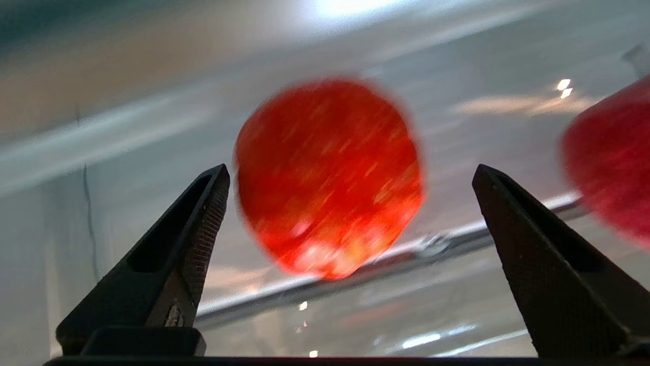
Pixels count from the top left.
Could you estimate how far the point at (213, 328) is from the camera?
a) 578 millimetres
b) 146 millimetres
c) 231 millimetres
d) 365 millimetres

c

